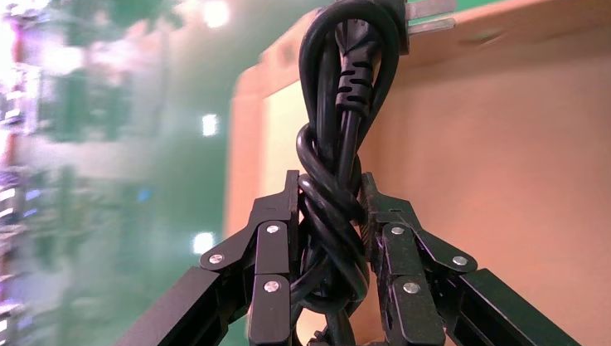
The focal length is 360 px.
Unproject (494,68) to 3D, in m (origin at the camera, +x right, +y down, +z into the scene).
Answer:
(0.130, -0.072, 0.246)

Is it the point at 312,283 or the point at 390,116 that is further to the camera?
the point at 390,116

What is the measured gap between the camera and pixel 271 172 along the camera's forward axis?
0.378 m

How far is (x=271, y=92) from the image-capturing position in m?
0.383

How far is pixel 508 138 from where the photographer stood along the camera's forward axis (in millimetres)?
239

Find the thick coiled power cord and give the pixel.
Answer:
(345, 86)

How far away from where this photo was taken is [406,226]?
0.397ft

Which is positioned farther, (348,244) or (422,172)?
(422,172)

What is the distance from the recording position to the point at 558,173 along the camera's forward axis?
0.219 meters

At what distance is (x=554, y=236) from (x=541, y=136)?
6.3cm

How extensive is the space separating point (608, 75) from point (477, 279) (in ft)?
0.612

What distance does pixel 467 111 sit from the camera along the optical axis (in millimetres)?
257

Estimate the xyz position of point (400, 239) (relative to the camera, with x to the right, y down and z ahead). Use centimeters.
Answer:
(3.0, 2.1, 11.4)

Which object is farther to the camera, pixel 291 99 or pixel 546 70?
pixel 291 99

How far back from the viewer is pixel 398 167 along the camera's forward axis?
0.951 ft

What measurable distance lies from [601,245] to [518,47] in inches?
5.19

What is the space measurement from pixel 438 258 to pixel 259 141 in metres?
0.311

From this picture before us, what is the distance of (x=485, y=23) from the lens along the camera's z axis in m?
0.222
